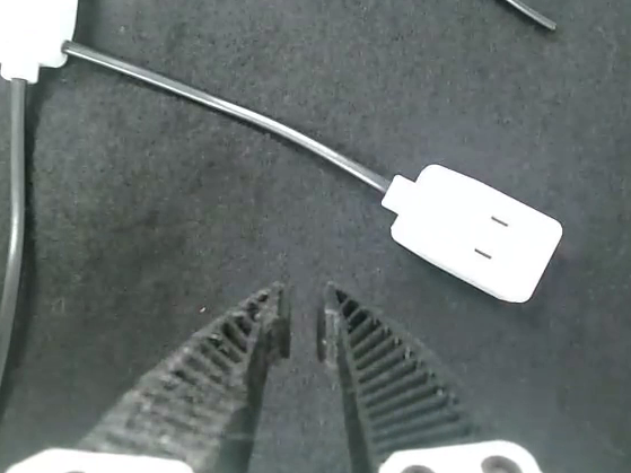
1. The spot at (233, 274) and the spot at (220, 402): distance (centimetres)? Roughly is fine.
Around 9 centimetres.
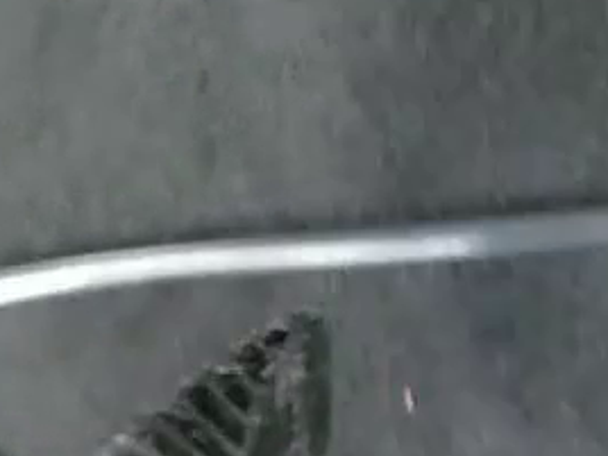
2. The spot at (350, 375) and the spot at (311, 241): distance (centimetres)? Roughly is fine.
Around 2 centimetres.
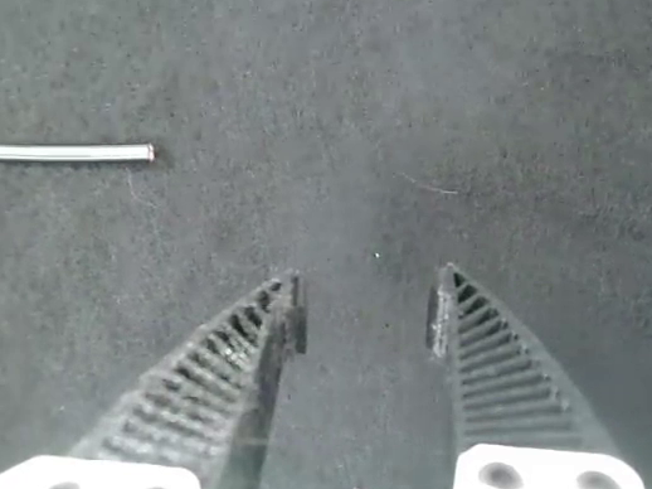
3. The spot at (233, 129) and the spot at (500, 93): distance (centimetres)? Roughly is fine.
Around 8 centimetres.
